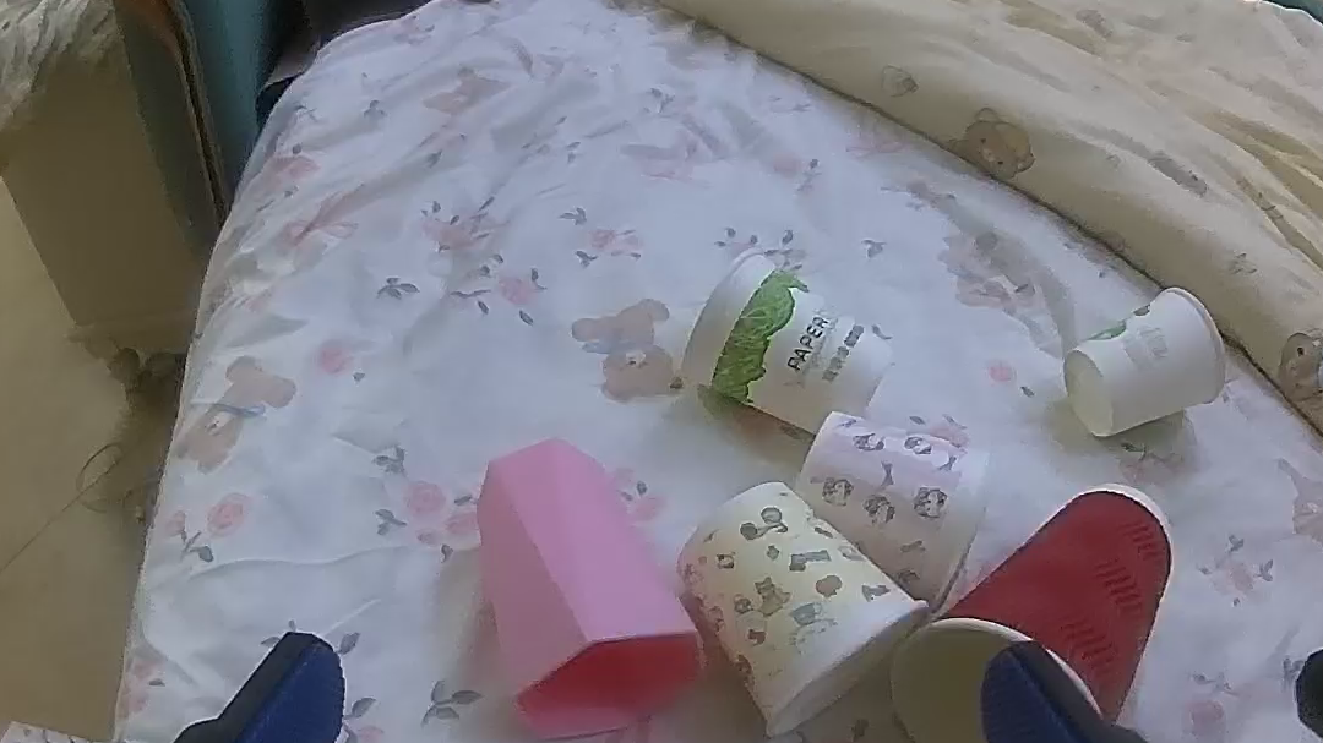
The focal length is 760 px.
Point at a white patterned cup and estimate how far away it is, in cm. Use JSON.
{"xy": [896, 501], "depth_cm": 27.1}
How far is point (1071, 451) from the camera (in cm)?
37.1
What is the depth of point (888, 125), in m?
0.563
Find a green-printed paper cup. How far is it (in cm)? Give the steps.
Location: (785, 354)
Opposite edges: (703, 309), (869, 403)
Apparent span = sqrt((869 - 703)^2 + (403 - 309)^2) = 191 px
Physical span: about 8.3 cm
Distance = focal length * physical span / apparent span = 760 * 8.3 / 191 = 33.0 cm
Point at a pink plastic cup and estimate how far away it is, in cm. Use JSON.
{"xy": [577, 586], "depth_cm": 22.9}
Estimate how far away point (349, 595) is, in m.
0.269
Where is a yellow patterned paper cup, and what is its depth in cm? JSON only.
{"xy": [798, 605], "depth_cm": 23.3}
